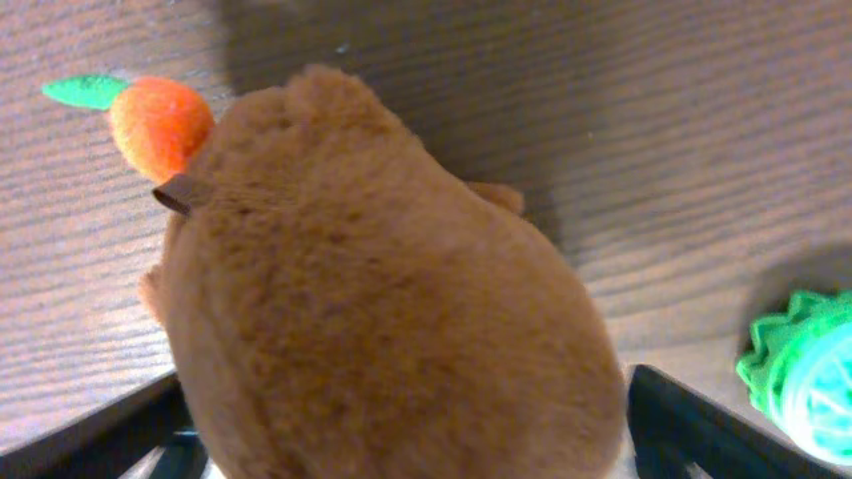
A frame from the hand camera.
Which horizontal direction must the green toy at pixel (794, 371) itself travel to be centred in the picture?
Left
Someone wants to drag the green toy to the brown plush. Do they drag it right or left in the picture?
Left
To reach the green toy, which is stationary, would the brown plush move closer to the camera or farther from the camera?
Farther
